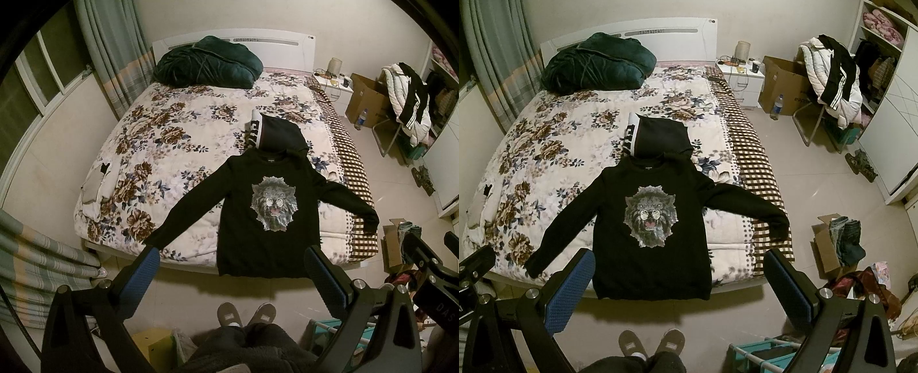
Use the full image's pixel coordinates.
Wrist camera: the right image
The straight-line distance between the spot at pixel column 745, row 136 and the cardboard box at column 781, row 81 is 1164 mm.
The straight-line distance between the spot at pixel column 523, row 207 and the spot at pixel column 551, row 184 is 188 mm.
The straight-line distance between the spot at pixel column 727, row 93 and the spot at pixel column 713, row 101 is 178 mm.
